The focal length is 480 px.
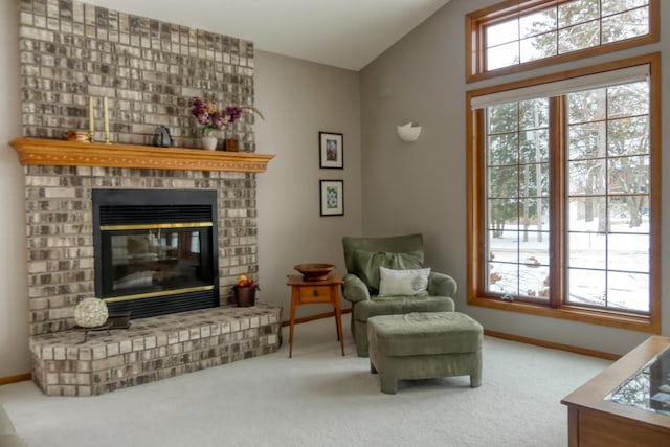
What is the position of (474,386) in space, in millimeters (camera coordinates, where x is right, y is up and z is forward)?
(935, -1092, 3227)

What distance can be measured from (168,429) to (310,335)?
2.03 meters

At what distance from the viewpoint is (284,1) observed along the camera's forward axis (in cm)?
411

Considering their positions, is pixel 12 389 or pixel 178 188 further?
pixel 178 188

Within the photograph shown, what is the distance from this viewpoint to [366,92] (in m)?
5.61

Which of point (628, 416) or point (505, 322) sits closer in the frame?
point (628, 416)

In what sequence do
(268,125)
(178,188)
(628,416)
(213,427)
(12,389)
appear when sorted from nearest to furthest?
1. (628,416)
2. (213,427)
3. (12,389)
4. (178,188)
5. (268,125)

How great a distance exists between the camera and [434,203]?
16.1ft

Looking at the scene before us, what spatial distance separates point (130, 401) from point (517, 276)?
3.34 metres

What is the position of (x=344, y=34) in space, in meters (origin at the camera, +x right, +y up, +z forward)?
(0.10, 1.89, 4.81)

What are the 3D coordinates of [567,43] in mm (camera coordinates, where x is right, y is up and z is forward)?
(1941, 1500, 4020)

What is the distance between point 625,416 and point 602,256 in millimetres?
2351

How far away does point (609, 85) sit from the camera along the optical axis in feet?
12.0

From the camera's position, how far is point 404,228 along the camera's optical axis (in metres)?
5.23

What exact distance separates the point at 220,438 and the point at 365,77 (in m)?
4.27

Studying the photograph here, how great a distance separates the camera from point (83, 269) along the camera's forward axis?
144 inches

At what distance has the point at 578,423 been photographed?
1.93 m

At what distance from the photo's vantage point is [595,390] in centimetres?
207

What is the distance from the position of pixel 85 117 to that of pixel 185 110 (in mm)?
819

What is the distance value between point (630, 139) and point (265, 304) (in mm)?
3316

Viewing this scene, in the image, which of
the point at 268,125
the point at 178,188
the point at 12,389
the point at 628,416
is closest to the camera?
the point at 628,416

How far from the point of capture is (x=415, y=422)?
2.73 meters

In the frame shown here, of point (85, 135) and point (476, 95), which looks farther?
point (476, 95)
